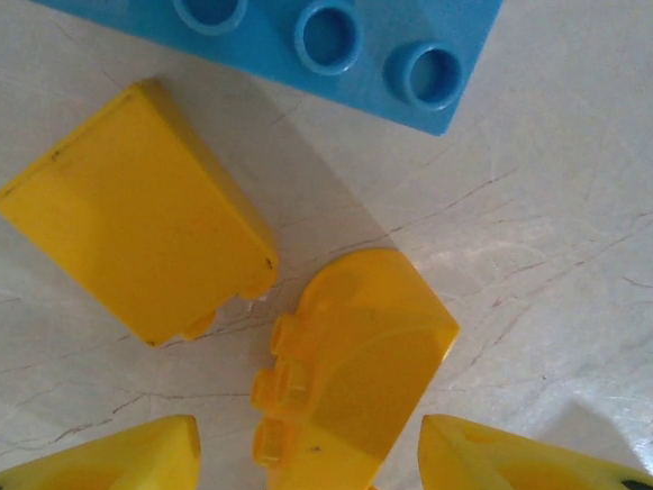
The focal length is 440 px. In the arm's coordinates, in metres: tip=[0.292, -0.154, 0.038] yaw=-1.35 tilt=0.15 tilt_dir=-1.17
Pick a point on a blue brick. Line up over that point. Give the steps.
Blue brick: at (324, 34)
Where the gripper would land: (309, 438)
Error right in the image ~ 0.002 m
Error up in the image ~ 0.075 m
Image right, in the arm's axes = (cos(yaw), sin(yaw)) = (cos(-1.35), sin(-1.35)) = (0.219, -0.976)
Image up, in the arm's axes = (-sin(yaw), cos(yaw)) = (0.976, 0.219)
Move = error right * image right + error up * image up = 0.002 * (0.219, -0.976) + 0.075 * (0.976, 0.219) = (0.074, 0.014) m
Target = tip + move = (0.292, -0.154) + (0.074, 0.014) = (0.366, -0.140) m
Distance to move = sqrt(0.074**2 + 0.014**2) = 0.075 m
Already lined up (within 0.02 m)? 0.075 >= 0.02, so no
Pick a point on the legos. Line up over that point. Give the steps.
Legos: at (346, 382)
Where the gripper would land: (309, 438)
Error right in the image ~ 0.005 m
Error up in the image ~ 0.022 m
Image right, in the arm's axes = (cos(yaw), sin(yaw)) = (cos(-1.35), sin(-1.35)) = (0.219, -0.976)
Image up, in the arm's axes = (-sin(yaw), cos(yaw)) = (0.976, 0.219)
Move = error right * image right + error up * image up = 0.005 * (0.219, -0.976) + 0.022 * (0.976, 0.219) = (0.023, 0.000) m
Target = tip + move = (0.292, -0.154) + (0.023, 0.000) = (0.315, -0.154) m
Distance to move = sqrt(0.023**2 + 0.000**2) = 0.023 m
Already lined up (within 0.02 m)? 0.023 >= 0.02, so no
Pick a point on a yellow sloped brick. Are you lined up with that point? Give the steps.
Yellow sloped brick: at (133, 214)
Where the gripper would land: (309, 438)
Error right in the image ~ -0.029 m
Error up in the image ~ 0.049 m
Image right, in the arm's axes = (cos(yaw), sin(yaw)) = (cos(-1.35), sin(-1.35)) = (0.219, -0.976)
Image up, in the arm's axes = (-sin(yaw), cos(yaw)) = (0.976, 0.219)
Move = error right * image right + error up * image up = -0.029 * (0.219, -0.976) + 0.049 * (0.976, 0.219) = (0.041, 0.039) m
Target = tip + move = (0.292, -0.154) + (0.041, 0.039) = (0.333, -0.115) m
Distance to move = sqrt(0.041**2 + 0.039**2) = 0.057 m
Lined up (within 0.02 m)? 0.057 >= 0.02, so no
